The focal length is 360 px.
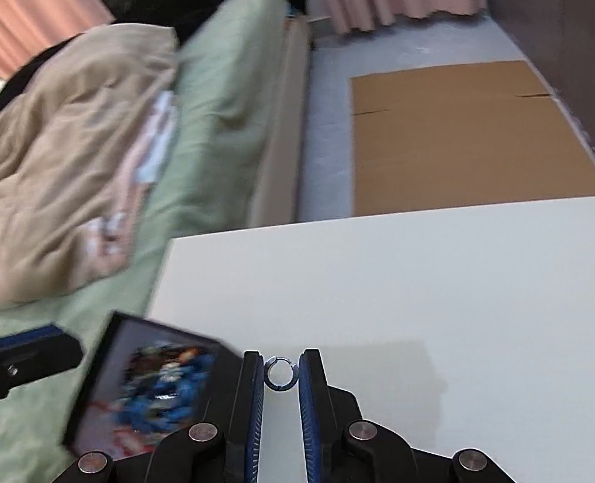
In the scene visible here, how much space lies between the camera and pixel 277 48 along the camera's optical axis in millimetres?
854

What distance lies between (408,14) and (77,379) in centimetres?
166.1

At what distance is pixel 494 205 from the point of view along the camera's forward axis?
0.828 feet

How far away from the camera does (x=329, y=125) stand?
110.7 centimetres

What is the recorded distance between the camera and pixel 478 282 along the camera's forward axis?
8.84 inches

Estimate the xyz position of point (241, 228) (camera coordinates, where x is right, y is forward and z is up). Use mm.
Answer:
(-86, 550, 21)

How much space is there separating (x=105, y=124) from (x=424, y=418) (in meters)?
0.56

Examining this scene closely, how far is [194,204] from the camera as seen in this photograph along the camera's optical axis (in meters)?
0.43

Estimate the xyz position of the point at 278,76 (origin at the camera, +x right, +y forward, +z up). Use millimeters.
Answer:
(-43, 835, 415)

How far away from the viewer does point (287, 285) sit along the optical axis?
27.7 centimetres

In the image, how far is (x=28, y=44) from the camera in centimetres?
139.4

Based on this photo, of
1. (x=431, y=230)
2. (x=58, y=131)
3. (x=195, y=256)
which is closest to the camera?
(x=431, y=230)

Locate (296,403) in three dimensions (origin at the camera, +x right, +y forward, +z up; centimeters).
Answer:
(0.0, 22.2, -10.7)

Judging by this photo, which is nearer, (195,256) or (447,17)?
(195,256)

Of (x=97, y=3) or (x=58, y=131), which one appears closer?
(x=58, y=131)

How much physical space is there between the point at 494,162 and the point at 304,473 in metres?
0.88

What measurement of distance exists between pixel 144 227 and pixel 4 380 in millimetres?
299

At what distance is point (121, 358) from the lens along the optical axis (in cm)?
24.4

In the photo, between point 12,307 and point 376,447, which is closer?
point 376,447

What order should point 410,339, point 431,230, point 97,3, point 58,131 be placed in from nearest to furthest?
point 410,339 < point 431,230 < point 58,131 < point 97,3

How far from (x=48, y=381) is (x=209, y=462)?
0.37 metres

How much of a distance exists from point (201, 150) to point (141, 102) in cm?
16.3

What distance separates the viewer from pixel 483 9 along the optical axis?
4.035 feet
